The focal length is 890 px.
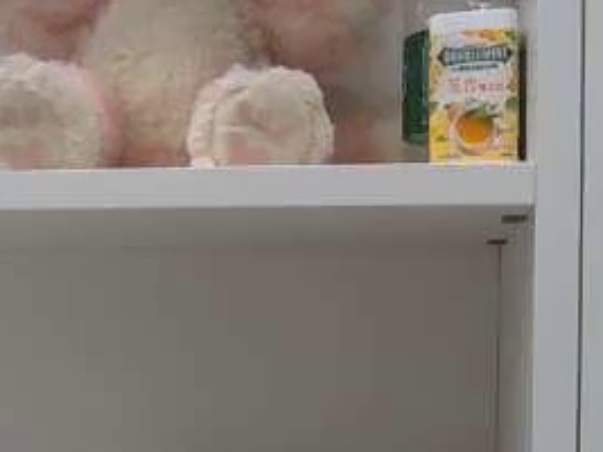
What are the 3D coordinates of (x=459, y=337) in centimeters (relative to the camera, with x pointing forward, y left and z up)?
(60.1, -10.8, -7.7)

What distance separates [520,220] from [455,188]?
0.06 metres

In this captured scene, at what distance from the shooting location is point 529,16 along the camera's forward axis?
41.4cm

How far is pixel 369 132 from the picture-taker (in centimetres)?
54.1

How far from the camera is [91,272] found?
0.65m

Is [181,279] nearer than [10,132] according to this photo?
No

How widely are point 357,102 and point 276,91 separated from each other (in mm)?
132

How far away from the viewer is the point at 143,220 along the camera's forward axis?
441 mm

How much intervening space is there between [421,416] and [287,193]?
0.889 feet

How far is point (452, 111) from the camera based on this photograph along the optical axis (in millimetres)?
427

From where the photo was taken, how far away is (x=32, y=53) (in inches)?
21.97

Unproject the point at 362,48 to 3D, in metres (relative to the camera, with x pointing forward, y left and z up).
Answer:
(0.543, -0.036, 0.104)

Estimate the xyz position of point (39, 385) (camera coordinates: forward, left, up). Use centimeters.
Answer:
(64.3, 19.2, -11.7)

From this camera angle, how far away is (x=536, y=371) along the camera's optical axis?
14.40 inches

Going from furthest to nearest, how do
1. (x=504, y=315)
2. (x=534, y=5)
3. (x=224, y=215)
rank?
(x=504, y=315) → (x=224, y=215) → (x=534, y=5)

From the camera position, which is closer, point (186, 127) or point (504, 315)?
point (186, 127)

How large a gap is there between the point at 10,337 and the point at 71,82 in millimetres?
274

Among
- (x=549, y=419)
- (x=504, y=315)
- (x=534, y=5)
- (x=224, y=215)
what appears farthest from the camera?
(x=504, y=315)

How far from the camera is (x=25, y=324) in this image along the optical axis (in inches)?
25.55

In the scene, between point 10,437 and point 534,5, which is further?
point 10,437

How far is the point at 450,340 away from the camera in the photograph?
0.60 metres

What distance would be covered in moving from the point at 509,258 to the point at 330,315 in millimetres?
145

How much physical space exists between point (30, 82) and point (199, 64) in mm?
110
